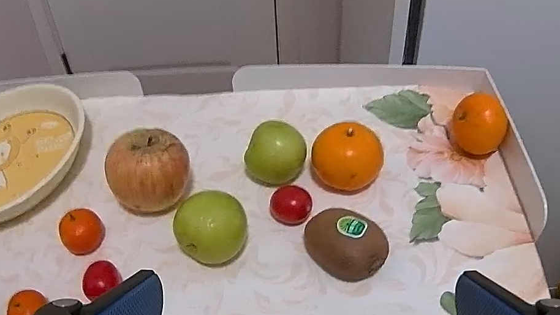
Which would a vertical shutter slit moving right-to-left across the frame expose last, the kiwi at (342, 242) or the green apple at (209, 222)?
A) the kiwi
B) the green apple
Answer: B
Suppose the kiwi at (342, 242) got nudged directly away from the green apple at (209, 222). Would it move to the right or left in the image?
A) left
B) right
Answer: B
